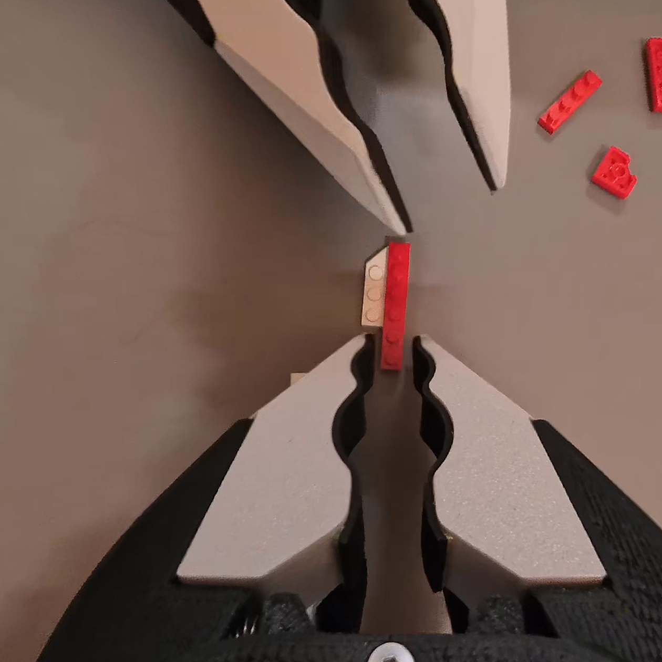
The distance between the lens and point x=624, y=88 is 17.5 centimetres.
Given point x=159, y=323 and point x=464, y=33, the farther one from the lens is point x=159, y=323.
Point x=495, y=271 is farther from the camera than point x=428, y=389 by 6.0 centimetres.
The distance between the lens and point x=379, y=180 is 11.4 centimetres.
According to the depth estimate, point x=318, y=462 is 8.3 centimetres from the camera.
